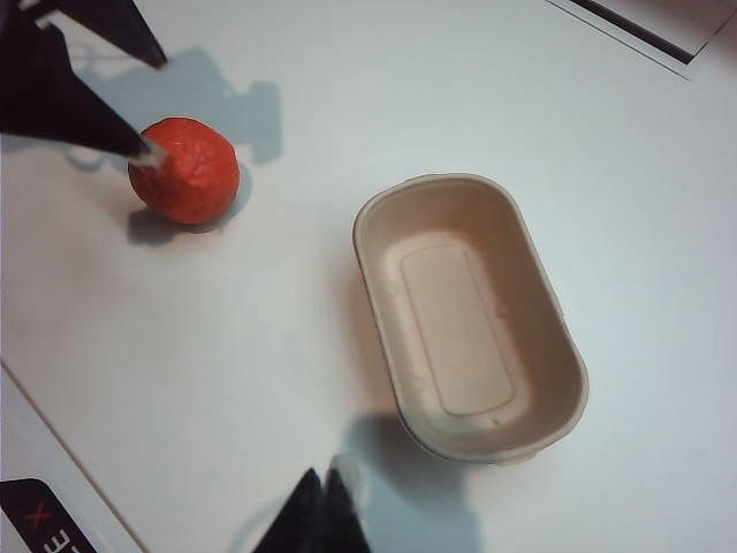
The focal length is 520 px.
**I'm wondering how far the spot at [313, 452] is from the spot at [184, 294]. Give it in millimeters. Leave out the unit.**
150

**How far does the orange @ [185, 169] lie from the point of view of this shot, in millimeters? Leave out the unit.**
352

**The orange @ [185, 169] and the spot at [359, 100]: distance, in millimeters? Leave out the unit.**
178

**Is the spot at [27, 70] less than 350 mm out from the lens? True or false?**
true

**I want the one farther from the camera, the spot at [359, 100] or the spot at [313, 452].**
spot at [359, 100]

**Tell me the distance from the viewpoint to the spot at [686, 421]. Give it in millimeters. Leave out the unit.**
341

**What distance separates the spot at [279, 379] from the camera, in millimeters? Leave out the unit.**
358

